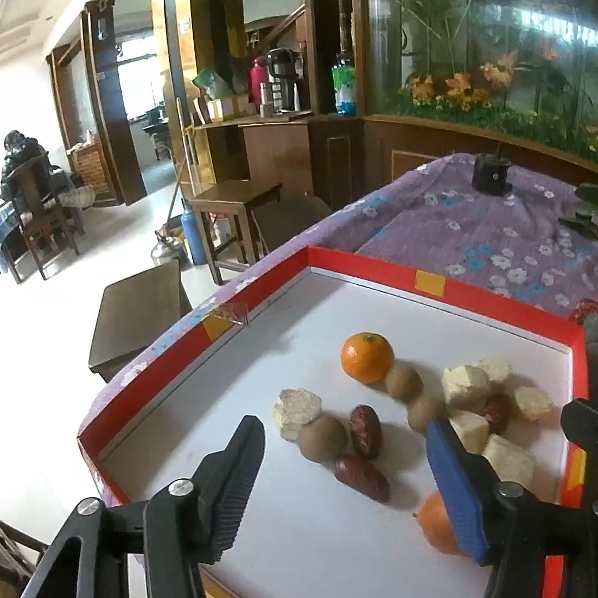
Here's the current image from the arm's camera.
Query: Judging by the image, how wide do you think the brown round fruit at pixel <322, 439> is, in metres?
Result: 0.025 m
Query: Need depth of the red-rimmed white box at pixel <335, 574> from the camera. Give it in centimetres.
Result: 12.9 cm
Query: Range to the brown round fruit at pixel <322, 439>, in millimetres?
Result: 161 mm
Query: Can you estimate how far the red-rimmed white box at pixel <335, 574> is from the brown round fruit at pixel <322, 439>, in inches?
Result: 2.7 in
